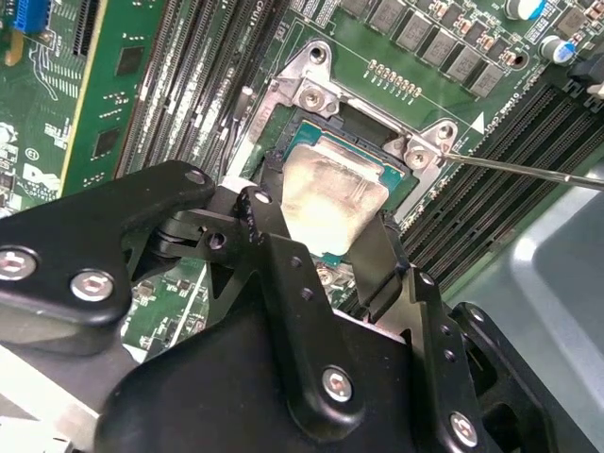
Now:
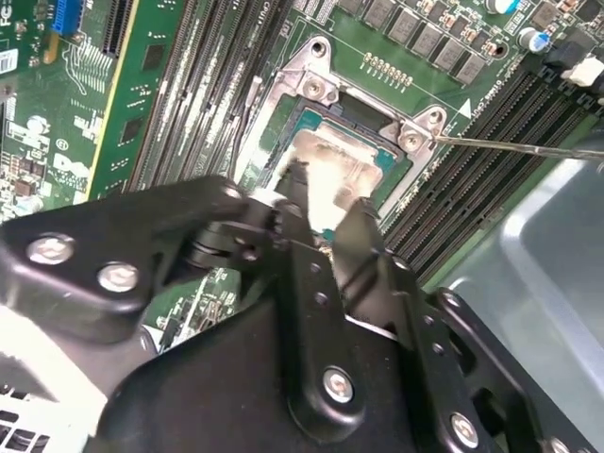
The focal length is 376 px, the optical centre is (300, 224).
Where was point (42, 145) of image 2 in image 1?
[10, 155]
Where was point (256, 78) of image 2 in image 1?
[245, 88]
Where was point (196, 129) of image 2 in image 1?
[181, 141]
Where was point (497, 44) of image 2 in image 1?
[517, 53]
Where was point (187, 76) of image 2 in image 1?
[170, 83]
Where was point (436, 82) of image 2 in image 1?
[448, 94]
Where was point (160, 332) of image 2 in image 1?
[144, 352]
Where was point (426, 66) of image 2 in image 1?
[436, 76]
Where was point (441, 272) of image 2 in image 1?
[445, 295]
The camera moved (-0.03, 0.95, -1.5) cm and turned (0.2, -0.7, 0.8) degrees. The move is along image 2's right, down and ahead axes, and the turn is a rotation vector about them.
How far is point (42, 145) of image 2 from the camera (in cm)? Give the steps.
Same point in image 1: (10, 155)
Lens distortion: small
With the camera's turn undone = (10, 155) rotated by (-0.2, 0.7, -0.8) degrees = (17, 161)
Disparity in x = 17 − 42 = -25 px
Pixels from centre = 17 − 300 = -283 px
Depth = (focal length × move right − pixels from centre × move ahead) ÷ disparity = (376 × (-0.03) − (-283) × (-1.5)) ÷ (-25) = (-11.28 − 424.5) ÷ (-25) = -435.78 ÷ (-25) = 17.4 cm
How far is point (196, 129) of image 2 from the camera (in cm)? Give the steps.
Same point in image 1: (181, 141)
Lens distortion: small
With the camera's turn undone = (181, 141) rotated by (-0.2, 0.7, -0.8) degrees = (185, 144)
Disparity in y = 144 − 129 = 15 px
Pixels from centre = 144 − 224 = -80 px
Depth = (focal length × move down − pixels from centre × move ahead) ÷ disparity = (376 × 0.95 − (-80) × (-1.5)) ÷ 15 = (357.2 − 120) ÷ 15 = 237.2 ÷ 15 = 15.8 cm
